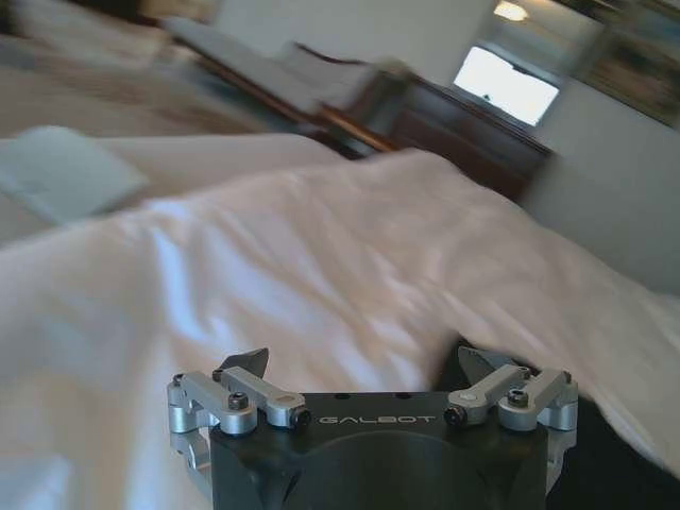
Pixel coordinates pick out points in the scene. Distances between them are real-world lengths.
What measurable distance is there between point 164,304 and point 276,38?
3.931 metres

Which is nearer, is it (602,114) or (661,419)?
(661,419)

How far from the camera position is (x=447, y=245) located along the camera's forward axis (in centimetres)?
74.2

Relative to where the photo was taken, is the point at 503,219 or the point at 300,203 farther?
the point at 503,219

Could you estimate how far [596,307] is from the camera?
884 mm

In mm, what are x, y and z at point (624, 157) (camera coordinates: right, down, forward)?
(2059, -746, 3035)

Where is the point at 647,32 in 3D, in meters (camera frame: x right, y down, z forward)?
(2.047, -1.524, 2.793)

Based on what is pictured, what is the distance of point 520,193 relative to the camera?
2917 mm

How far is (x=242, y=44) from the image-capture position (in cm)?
377.9

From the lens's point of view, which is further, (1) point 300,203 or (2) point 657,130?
(2) point 657,130

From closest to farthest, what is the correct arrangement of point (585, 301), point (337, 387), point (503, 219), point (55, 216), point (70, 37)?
1. point (337, 387)
2. point (55, 216)
3. point (585, 301)
4. point (503, 219)
5. point (70, 37)

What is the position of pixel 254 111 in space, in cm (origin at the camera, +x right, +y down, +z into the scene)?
(-73.0, -124.7, 350.3)

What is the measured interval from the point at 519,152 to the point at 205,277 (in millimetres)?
2926

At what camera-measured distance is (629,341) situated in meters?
0.786

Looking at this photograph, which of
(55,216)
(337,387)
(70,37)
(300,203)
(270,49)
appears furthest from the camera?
(270,49)

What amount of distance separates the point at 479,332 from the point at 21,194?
0.642 meters

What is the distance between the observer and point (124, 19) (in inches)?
157.63

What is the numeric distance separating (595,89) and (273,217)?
3.367 metres

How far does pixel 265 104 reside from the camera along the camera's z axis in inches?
144.96

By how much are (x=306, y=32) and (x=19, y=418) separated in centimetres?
393.6

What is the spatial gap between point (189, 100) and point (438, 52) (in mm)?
1920

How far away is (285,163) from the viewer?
4.205 feet

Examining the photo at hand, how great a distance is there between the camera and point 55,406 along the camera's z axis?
0.703ft
